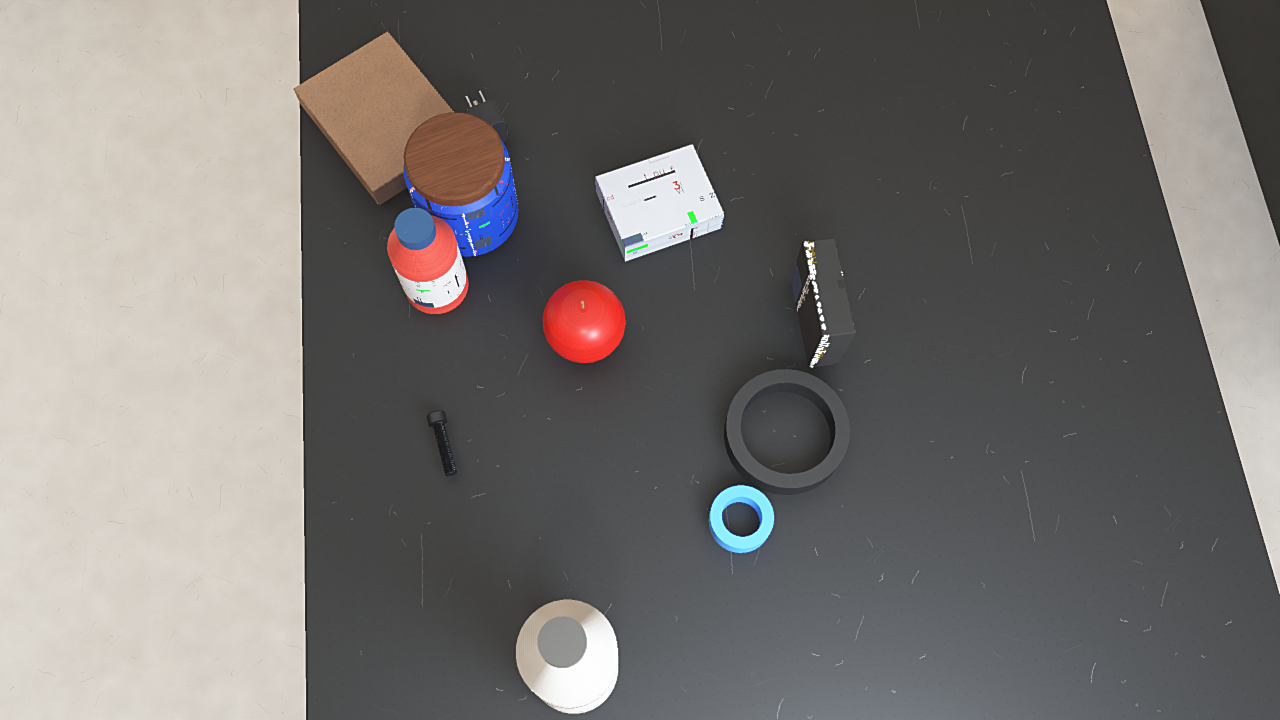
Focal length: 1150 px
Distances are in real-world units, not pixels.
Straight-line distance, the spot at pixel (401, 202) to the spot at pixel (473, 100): 11.9 centimeters.
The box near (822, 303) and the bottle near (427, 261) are 31.0 centimeters apart.
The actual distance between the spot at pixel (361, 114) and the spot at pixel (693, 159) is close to 29.3 centimeters.
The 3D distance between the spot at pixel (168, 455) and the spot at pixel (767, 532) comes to 115.8 centimeters.
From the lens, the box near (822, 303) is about 90.5 centimeters away.
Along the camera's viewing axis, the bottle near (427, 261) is 89.5 centimeters out.
